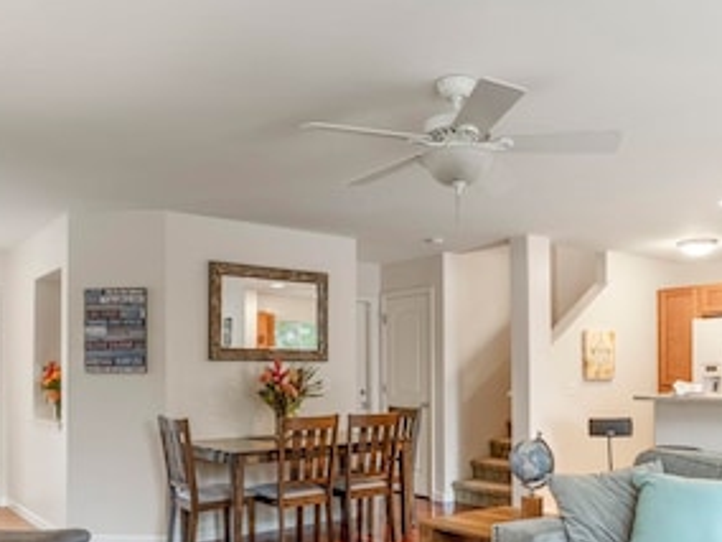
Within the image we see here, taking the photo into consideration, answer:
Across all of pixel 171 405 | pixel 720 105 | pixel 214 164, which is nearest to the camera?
pixel 720 105

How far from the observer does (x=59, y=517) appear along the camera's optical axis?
5.14m

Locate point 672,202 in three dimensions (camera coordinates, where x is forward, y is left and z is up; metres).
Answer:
(4.74, -2.05, 0.43)

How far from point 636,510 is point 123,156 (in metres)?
2.99

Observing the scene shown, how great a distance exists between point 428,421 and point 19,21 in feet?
16.3

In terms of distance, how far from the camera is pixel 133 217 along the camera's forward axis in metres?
5.18

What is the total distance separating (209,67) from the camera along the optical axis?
283cm

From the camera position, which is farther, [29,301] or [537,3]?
[29,301]

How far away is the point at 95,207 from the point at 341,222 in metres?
1.66

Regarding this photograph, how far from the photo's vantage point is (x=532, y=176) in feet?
13.7

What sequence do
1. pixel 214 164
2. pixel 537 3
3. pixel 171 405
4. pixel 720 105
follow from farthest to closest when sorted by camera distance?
pixel 171 405 → pixel 214 164 → pixel 720 105 → pixel 537 3

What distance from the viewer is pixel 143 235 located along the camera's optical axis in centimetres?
515

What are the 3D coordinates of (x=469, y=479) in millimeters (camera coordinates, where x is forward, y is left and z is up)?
(6512, -1019, -1957)

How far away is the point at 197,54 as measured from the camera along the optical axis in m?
2.73

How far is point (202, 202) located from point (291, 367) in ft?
4.62

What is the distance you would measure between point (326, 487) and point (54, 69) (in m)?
2.85

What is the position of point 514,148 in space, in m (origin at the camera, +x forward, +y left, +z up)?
(2.89, -0.61, 0.46)

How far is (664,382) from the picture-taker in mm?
6759

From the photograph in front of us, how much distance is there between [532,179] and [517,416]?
7.62 ft

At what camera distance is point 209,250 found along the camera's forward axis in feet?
17.3

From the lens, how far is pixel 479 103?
2520mm

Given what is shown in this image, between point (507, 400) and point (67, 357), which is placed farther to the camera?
point (507, 400)

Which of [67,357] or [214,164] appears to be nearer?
[214,164]
